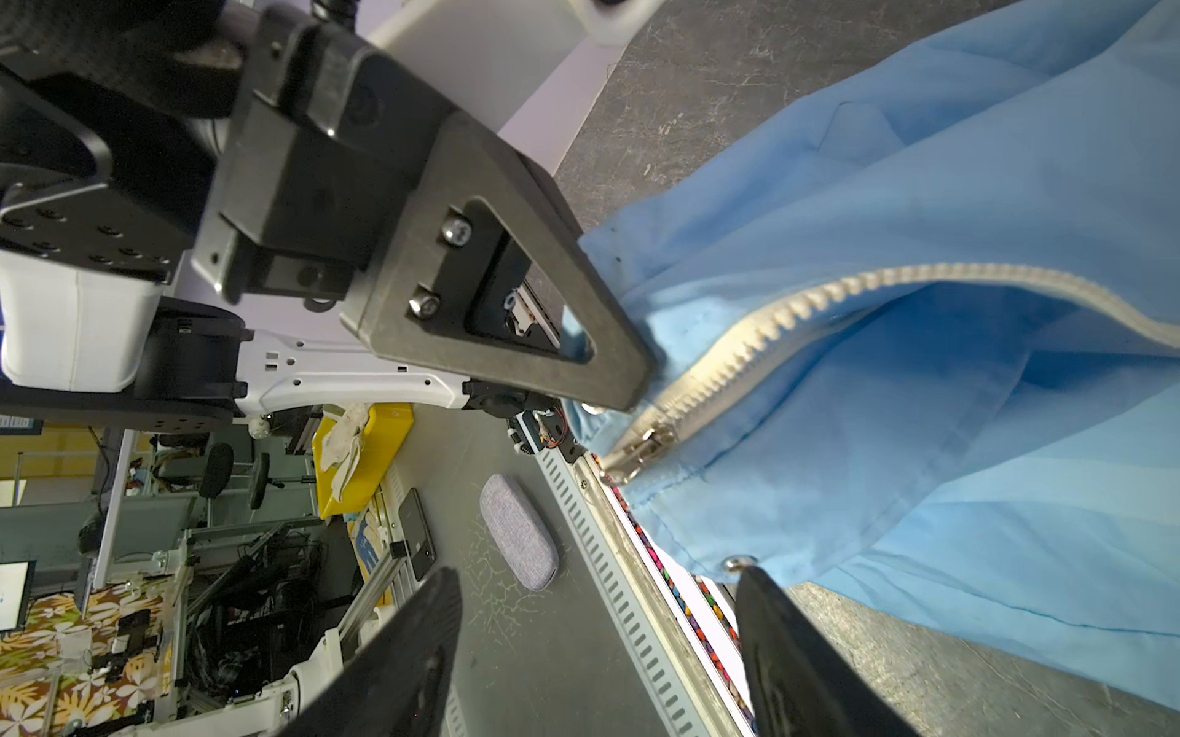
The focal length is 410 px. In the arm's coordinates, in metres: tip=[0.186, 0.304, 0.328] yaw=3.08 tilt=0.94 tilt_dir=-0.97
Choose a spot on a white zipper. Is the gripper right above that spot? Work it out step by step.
White zipper: pixel (756, 346)
Going straight down, the gripper lands at: (697, 551)
Offset right in the picture ≈ 0.037 m
Offset up in the picture ≈ 0.050 m
Picture right, in the arm's axes = (cos(yaw), sin(yaw)) = (cos(3.08), sin(3.08)) = (-0.998, 0.062)
Picture up, in the arm's axes = (-sin(yaw), cos(yaw)) = (-0.062, -0.998)
Move = offset right × picture right + offset up × picture up = 0.037 × (-0.998, 0.062) + 0.050 × (-0.062, -0.998) = (-0.040, -0.048) m
Target = tip + move = (0.186, 0.304) + (-0.040, -0.048) = (0.146, 0.256) m
Length of the move = √((-0.040)² + (-0.048)²) = 0.062 m
Lined up (within 0.02 m)? 0.062 ≥ 0.02, so no
